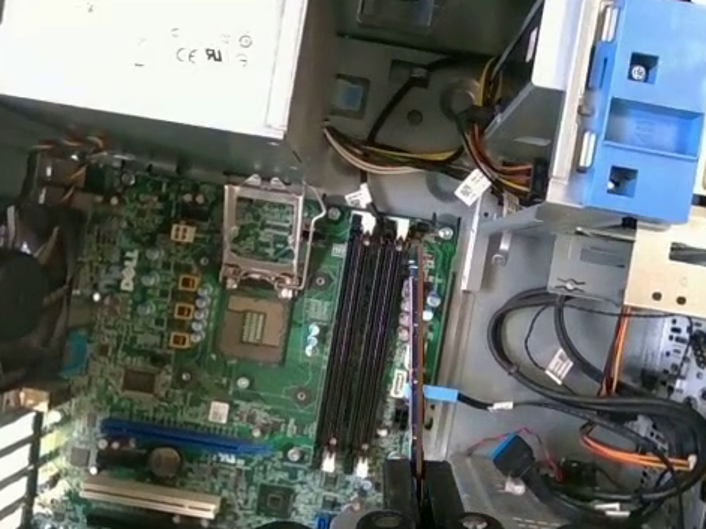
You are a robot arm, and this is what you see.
Please report the distance between the lens and point (480, 147). Tell me briefly.

Somewhere near 34.0 centimetres.

What's the camera's distance to point (471, 35)? Answer in a sentence.

I'd say 33.3 centimetres.

Camera distance of point (221, 336)? Tell me briefly.

Looks like 37.9 centimetres.

Can you tell how far point (468, 444) is from the camera? Answer in a sentence.

The depth is 39.1 centimetres.

distance from camera to point (45, 429)? Tell me briefly.

Around 38.4 centimetres.

